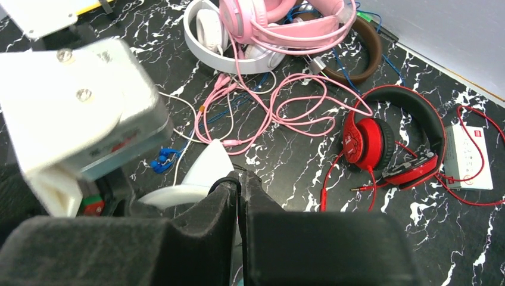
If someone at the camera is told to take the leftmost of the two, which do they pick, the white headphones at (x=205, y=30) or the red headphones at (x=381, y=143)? The white headphones
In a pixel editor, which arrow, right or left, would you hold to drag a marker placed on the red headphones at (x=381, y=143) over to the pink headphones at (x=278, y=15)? Left
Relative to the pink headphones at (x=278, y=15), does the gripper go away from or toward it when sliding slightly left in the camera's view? Away from
